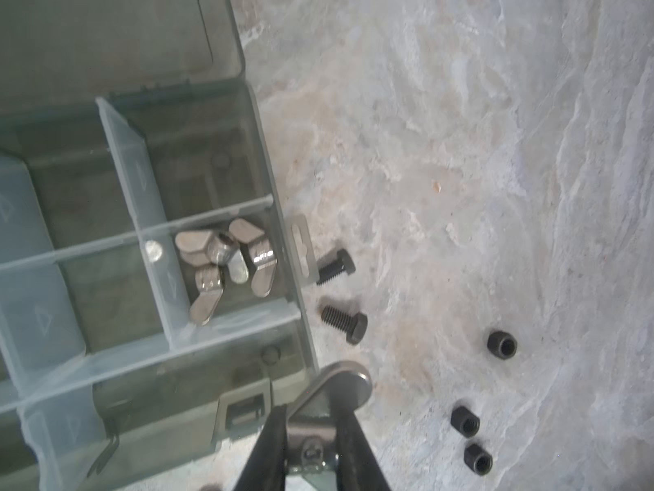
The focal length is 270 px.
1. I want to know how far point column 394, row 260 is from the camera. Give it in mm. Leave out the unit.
238
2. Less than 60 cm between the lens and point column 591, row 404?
Yep.
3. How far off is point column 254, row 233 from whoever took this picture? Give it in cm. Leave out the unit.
19.1
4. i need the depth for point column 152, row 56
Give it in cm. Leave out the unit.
18.8
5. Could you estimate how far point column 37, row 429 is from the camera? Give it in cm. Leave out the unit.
12.9
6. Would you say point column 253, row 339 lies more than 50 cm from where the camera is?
Nope.
